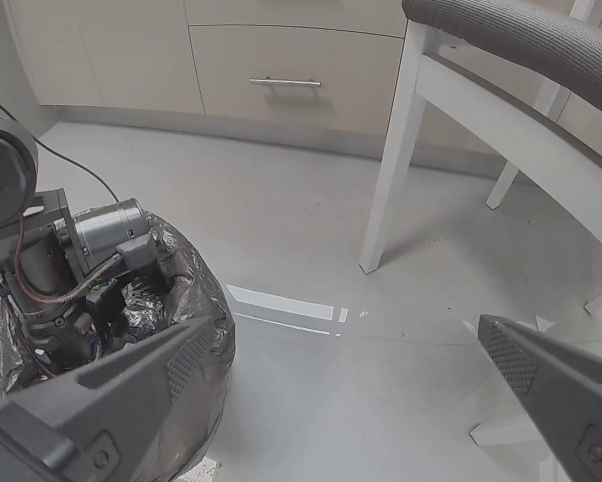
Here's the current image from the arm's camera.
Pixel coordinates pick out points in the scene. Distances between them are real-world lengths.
est. distance the spot at (535, 206) to the spot at (300, 395) = 27.7 inches.
the spot at (300, 395) z-depth = 15.8 inches.
estimated depth of the spot at (95, 188) = 26.2 inches.
